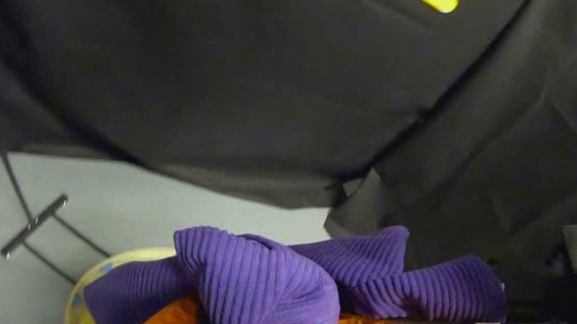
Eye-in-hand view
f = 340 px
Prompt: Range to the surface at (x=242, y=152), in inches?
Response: 39.0 inches.

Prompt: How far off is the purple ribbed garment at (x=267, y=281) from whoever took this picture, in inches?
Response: 4.1 inches.

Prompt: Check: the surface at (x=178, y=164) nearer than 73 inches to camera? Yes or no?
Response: Yes.

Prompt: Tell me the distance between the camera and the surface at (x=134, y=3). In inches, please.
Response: 21.3 inches.

